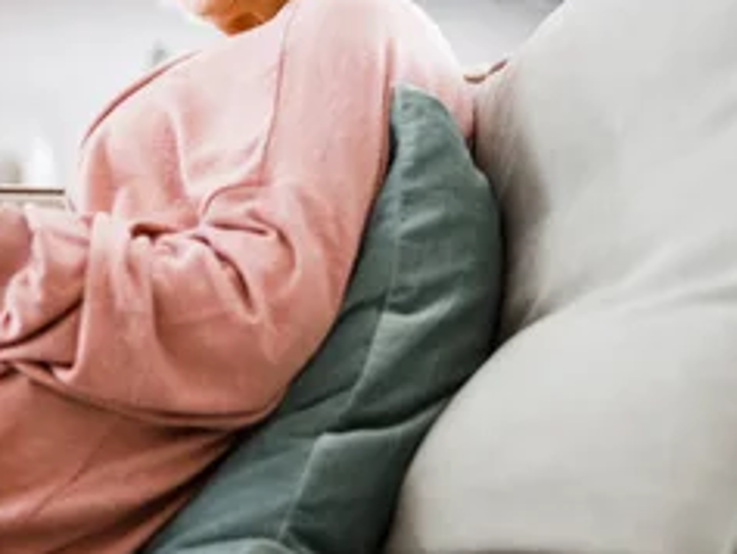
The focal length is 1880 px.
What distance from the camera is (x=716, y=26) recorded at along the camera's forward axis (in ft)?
3.60

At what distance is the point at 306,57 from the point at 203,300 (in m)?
0.23

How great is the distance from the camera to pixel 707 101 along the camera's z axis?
1.09 meters

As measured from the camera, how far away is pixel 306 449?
1195mm

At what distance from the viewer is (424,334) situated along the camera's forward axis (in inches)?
48.4

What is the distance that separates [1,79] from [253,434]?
10.9ft

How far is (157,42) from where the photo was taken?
178 inches

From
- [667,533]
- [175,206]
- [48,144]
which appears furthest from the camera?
[48,144]

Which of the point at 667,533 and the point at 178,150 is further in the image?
the point at 178,150

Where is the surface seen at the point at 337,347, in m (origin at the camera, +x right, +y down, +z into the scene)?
(-0.02, 0.05, 1.24)

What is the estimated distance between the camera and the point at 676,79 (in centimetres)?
112

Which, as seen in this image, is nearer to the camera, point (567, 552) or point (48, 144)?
point (567, 552)

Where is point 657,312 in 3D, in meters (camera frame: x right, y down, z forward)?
(0.16, 0.02, 1.05)

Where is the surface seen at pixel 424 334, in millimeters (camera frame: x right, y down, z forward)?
(36, 37, 1230)

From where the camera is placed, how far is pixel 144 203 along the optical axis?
1425mm

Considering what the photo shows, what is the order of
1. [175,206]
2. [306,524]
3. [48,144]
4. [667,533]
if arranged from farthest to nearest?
[48,144] > [175,206] > [306,524] > [667,533]

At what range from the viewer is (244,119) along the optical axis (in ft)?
4.48

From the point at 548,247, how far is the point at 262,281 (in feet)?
0.61

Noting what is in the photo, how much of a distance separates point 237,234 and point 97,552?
0.23 metres

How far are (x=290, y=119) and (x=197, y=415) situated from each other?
23 cm

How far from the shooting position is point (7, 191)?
201cm

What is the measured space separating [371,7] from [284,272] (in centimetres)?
27
